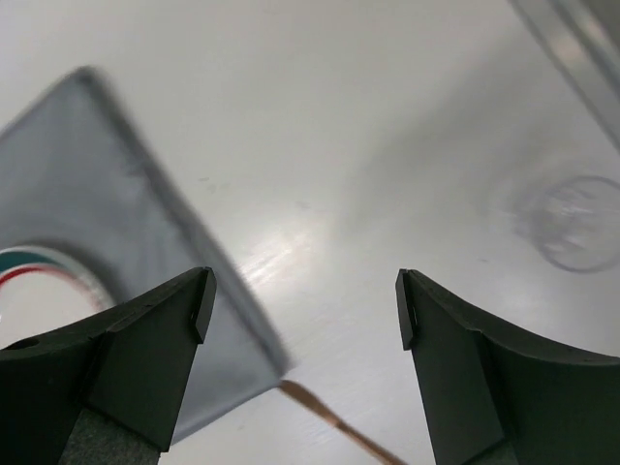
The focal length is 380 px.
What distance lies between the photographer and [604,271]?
31.1 cm

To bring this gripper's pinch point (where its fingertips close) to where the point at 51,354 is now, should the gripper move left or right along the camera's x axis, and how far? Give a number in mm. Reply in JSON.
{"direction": "left", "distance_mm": 43}

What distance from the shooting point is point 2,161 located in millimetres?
385

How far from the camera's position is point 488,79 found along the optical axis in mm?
309

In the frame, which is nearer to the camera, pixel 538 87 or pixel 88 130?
pixel 538 87

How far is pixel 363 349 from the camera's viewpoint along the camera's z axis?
13.83 inches

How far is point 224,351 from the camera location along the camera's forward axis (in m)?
0.363

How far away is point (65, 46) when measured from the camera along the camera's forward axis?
0.365 m

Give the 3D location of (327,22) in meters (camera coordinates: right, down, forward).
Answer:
(0.008, -0.177, 0.323)

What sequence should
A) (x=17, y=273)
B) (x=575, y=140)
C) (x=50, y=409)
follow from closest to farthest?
1. (x=50, y=409)
2. (x=575, y=140)
3. (x=17, y=273)

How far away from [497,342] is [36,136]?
45.2 centimetres

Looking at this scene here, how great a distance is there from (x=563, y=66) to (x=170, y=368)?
35.0 cm

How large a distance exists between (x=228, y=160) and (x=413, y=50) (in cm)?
18.7

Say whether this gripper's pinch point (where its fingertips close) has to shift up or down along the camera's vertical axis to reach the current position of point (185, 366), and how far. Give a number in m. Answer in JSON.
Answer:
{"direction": "down", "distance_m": 0.027}

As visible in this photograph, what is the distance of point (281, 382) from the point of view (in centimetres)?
36.8

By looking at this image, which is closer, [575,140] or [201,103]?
[575,140]

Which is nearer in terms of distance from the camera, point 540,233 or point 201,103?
point 540,233

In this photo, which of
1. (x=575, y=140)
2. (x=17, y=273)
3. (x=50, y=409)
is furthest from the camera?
(x=17, y=273)

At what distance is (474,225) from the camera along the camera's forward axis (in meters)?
0.324

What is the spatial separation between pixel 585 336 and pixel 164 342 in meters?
0.348

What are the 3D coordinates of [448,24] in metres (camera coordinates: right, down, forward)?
(0.106, -0.168, 0.309)

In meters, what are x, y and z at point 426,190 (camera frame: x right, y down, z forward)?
(0.093, -0.034, 0.327)

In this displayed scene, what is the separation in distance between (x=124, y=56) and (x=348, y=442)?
1.396 ft

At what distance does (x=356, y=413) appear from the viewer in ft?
1.181

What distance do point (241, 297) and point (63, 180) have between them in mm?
215

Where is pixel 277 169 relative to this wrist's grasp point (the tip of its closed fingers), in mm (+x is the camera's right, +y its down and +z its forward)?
(-31, -74, 195)

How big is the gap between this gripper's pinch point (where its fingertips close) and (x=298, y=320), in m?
0.219
